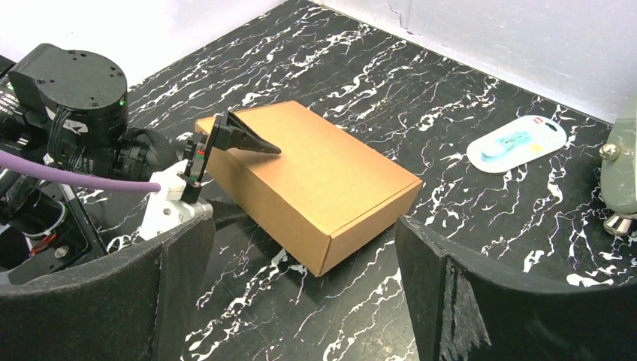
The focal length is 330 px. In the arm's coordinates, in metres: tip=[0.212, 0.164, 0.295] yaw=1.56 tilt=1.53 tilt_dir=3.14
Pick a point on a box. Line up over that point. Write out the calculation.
Box: pixel (326, 193)
Going straight down, the gripper lands at: (344, 349)
Error right in the picture ≈ -0.005 m
Error up in the picture ≈ 0.140 m
Picture right, in the arm's axes = (cos(yaw), sin(yaw)) = (cos(1.56), sin(1.56)) = (0.011, 1.000)
Picture up, in the arm's axes = (-sin(yaw), cos(yaw)) = (-1.000, 0.011)
Move = error right · picture right + error up · picture up = -0.005 · (0.011, 1.000) + 0.140 · (-1.000, 0.011) = (-0.140, -0.003) m
New position = tip + move = (0.212, 0.164) + (-0.140, -0.003) = (0.072, 0.161) m
Distance to move = √((-0.140)² + (-0.003)²) = 0.140 m
Lined up before moving (within 0.02 m)? 0.140 ≥ 0.02, so no
